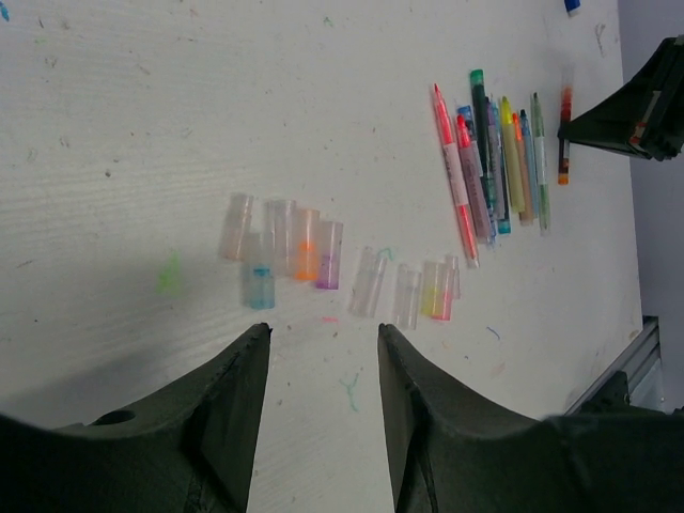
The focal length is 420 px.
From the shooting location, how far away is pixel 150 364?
180 mm

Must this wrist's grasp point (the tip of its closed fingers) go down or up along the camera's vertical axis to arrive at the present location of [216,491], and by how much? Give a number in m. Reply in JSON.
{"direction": "down", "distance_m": 0.021}

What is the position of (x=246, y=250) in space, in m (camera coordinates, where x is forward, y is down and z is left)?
(0.211, -0.005, 0.052)

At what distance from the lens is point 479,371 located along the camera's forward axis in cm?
34.8

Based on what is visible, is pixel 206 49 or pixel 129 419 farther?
pixel 206 49

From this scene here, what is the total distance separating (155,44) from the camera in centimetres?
18.3

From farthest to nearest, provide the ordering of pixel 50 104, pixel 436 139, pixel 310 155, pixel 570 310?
pixel 570 310 → pixel 436 139 → pixel 310 155 → pixel 50 104

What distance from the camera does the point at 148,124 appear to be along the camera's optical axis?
0.181 m

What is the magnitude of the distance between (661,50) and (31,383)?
51.9cm

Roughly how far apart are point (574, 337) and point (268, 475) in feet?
1.324

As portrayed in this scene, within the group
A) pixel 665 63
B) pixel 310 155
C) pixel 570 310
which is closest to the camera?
pixel 310 155

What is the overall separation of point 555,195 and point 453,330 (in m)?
0.228

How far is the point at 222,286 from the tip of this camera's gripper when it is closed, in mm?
77

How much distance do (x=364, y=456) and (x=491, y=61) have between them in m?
0.341

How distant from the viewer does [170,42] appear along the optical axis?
18.7 cm

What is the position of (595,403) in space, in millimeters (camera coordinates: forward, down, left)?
(496, 172, -297)

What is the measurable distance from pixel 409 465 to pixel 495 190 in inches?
12.34

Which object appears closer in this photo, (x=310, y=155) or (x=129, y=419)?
(x=129, y=419)

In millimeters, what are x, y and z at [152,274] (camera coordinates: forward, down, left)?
(181, 6, 86)

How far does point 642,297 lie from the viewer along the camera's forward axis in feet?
2.274

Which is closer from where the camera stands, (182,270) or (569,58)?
(182,270)

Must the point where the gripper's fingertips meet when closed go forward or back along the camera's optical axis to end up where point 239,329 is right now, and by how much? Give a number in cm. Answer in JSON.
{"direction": "forward", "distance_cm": 6.0}

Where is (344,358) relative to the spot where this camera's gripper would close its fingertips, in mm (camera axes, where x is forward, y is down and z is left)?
(104, 35, -6)

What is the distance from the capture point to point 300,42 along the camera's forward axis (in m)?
0.235

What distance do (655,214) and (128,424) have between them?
2.585 feet

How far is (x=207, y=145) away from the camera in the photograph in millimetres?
198

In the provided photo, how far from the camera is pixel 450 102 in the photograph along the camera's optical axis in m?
0.327
